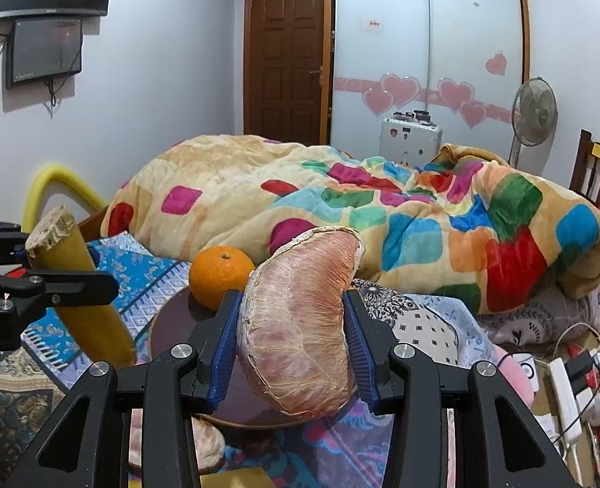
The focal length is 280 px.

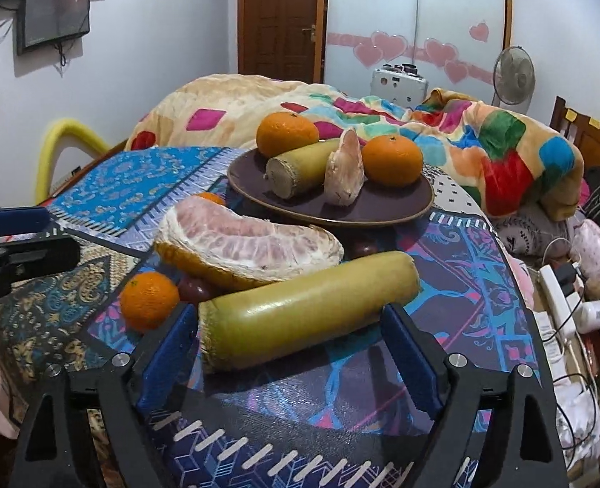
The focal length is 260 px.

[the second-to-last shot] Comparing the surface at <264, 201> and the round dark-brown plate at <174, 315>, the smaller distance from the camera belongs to the round dark-brown plate at <174, 315>.
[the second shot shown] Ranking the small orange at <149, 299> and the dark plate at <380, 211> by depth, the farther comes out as the dark plate.
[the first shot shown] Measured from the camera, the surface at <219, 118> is 2.34 m away.
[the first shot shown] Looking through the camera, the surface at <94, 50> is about 0.89 m away.
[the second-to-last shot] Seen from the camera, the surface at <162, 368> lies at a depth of 0.07 m.
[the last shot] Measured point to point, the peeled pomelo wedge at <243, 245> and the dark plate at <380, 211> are 0.12 m apart.
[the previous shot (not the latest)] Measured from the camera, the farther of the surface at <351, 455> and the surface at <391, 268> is the surface at <391, 268>.
